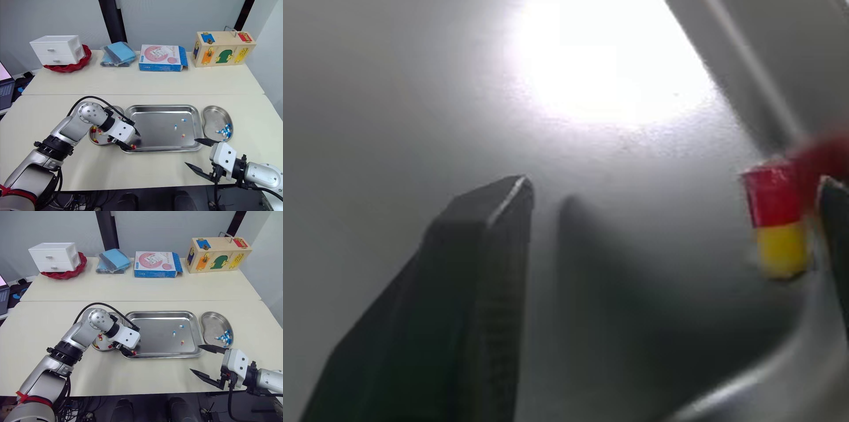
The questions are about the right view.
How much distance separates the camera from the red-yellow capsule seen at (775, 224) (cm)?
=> ~10.8 centimetres
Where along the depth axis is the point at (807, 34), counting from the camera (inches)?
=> ~3.7 inches
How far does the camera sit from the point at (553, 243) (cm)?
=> ~11.8 centimetres
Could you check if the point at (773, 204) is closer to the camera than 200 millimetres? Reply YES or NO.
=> YES
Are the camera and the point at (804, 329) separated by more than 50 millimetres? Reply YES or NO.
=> YES
